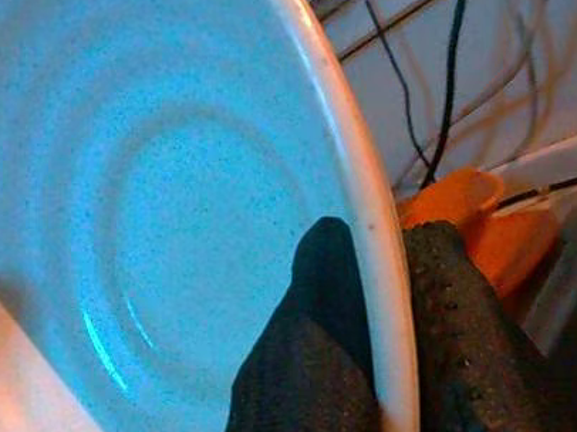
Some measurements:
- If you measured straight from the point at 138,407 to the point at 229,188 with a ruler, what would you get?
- Roughly 2.4 in.
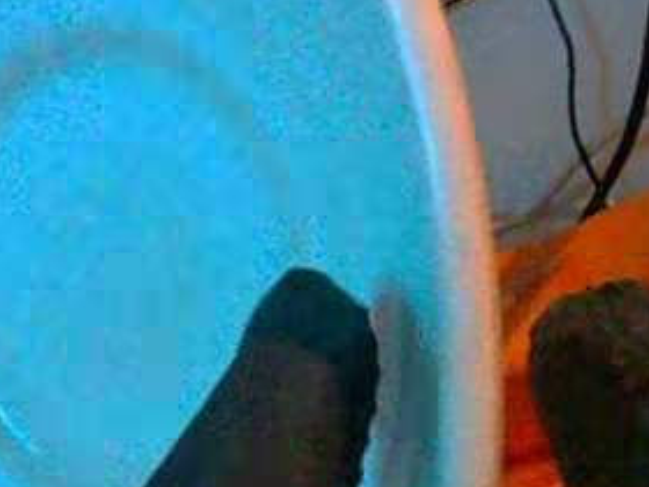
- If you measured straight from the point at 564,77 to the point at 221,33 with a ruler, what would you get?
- Roughly 16.9 in.
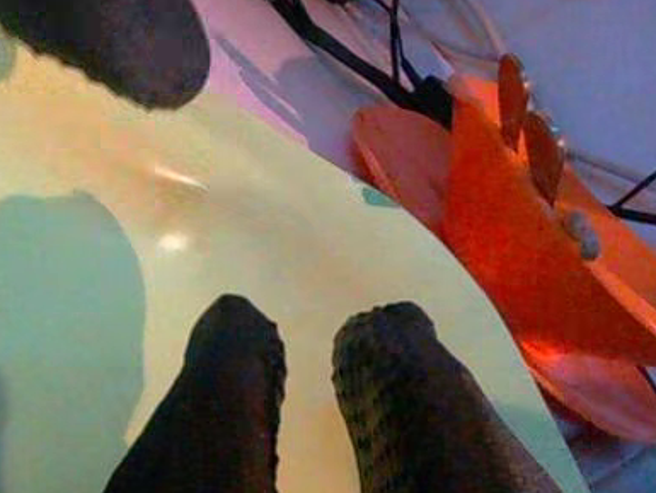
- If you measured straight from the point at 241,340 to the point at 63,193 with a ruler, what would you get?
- Roughly 3.4 in.
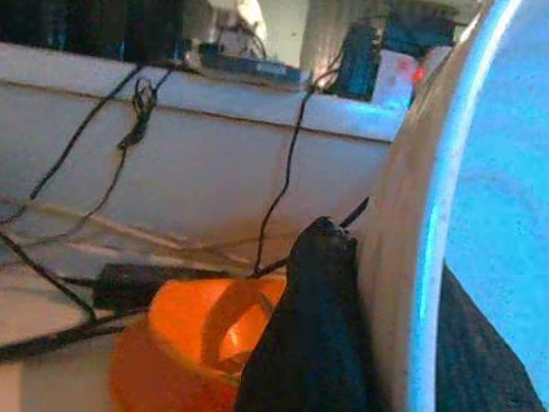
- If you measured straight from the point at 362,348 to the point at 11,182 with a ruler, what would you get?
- Roughly 21.8 in.
